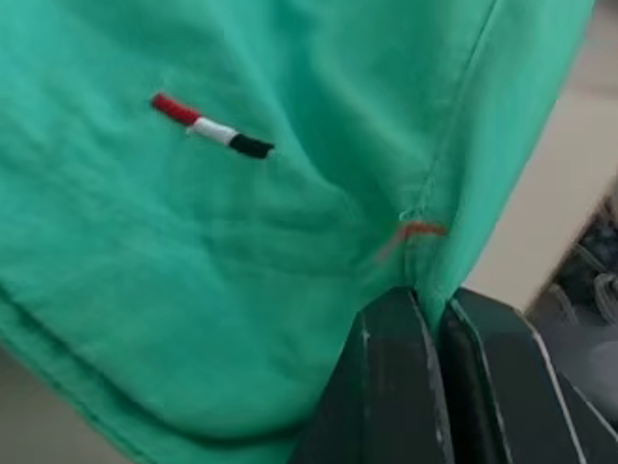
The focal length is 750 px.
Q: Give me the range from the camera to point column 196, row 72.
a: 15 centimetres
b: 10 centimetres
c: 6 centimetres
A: a
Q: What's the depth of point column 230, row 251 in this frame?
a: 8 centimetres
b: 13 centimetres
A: b
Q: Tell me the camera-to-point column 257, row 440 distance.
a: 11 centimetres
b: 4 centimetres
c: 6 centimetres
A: a
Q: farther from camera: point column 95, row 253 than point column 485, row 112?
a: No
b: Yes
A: b
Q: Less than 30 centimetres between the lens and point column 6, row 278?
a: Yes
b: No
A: a
